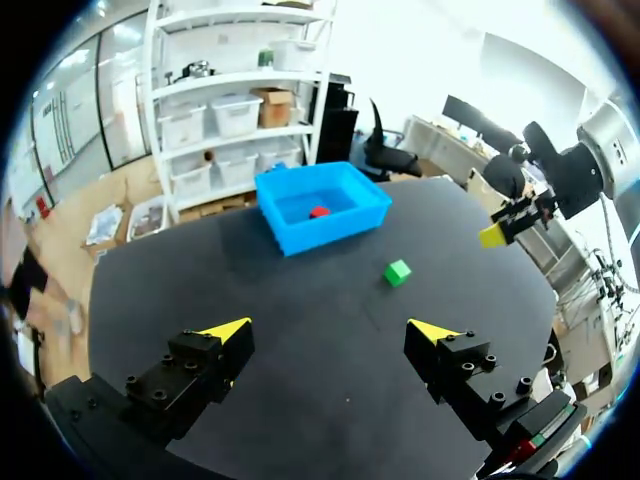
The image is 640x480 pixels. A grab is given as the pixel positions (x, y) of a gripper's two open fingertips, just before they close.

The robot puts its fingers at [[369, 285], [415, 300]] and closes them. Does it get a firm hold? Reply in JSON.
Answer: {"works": false, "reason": "misses"}

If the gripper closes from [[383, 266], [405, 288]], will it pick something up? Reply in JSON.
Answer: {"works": true}

